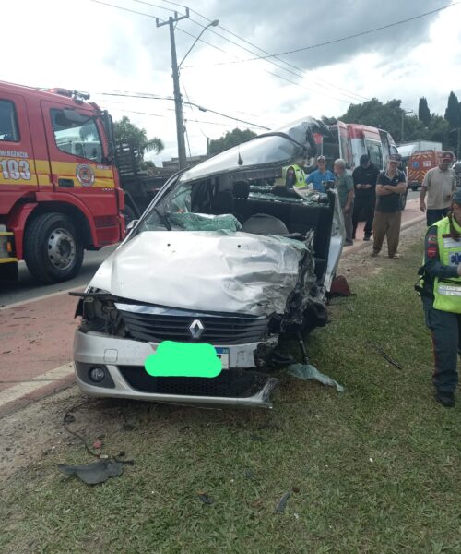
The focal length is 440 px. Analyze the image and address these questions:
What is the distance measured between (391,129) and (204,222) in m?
58.9

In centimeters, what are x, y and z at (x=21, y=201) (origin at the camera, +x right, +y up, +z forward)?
(-285, 102, 594)

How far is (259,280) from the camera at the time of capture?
273cm

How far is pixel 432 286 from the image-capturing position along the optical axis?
9.53 ft

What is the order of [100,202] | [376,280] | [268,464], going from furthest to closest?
[100,202], [376,280], [268,464]

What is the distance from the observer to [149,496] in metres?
2.05

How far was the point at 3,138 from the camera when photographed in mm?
5641

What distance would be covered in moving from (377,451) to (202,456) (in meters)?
0.94

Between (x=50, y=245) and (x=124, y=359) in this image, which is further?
(x=50, y=245)

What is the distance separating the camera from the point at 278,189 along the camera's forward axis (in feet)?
15.3

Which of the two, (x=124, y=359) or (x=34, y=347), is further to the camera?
(x=34, y=347)

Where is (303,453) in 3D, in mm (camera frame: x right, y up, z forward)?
(389, -938, 2314)

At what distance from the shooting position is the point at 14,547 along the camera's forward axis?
1787 millimetres

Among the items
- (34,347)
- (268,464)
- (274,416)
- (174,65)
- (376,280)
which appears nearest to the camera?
(268,464)

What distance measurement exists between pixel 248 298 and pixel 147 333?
0.60m

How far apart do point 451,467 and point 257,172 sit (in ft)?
9.49

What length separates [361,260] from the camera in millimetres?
7359

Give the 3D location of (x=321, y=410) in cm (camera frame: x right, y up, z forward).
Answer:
(56, -83, 271)

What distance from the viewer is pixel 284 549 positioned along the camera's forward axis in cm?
176

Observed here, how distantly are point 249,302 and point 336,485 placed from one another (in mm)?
1027

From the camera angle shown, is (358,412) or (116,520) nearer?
(116,520)

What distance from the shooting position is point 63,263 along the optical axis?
6520 millimetres

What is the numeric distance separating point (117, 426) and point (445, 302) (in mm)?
2187
